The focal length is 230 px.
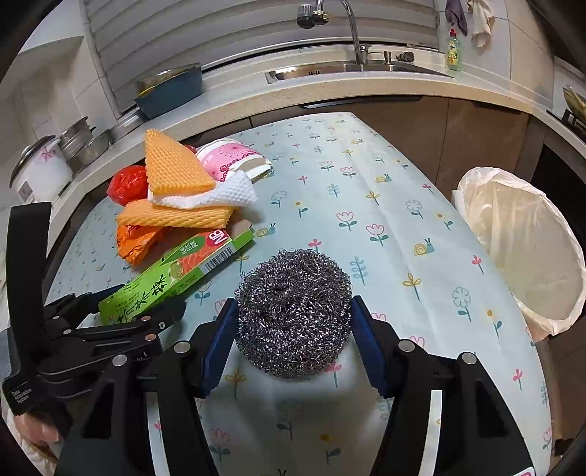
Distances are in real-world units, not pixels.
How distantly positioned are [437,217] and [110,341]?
0.258 metres

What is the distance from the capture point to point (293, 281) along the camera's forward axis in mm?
118

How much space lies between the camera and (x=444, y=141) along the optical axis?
49.0cm

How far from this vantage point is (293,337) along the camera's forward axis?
10.3 cm

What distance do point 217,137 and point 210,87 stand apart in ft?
1.886

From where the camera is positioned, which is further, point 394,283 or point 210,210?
point 210,210

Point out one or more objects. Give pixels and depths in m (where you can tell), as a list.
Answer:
- soap bottle [453, 51]
- blue basin [170, 91]: 0.530 m
- rice cooker [38, 170]
- counter [238, 98]: 0.375 m
- floral tablecloth [366, 182]: 0.222 m

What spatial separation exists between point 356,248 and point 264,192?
0.408 ft

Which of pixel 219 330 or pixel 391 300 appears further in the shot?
pixel 391 300

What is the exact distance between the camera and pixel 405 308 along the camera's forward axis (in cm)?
13.3

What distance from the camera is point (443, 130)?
46.2 cm

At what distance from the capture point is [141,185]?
0.682ft

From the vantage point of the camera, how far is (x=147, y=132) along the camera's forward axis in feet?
0.718

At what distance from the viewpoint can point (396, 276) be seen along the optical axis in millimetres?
149

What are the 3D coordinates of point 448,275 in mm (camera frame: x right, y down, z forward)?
(113, 21, 138)

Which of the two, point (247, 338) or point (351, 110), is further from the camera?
point (351, 110)

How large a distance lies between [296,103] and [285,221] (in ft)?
1.040

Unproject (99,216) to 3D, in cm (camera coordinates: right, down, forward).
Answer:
(-42.7, -6.6, 35.8)
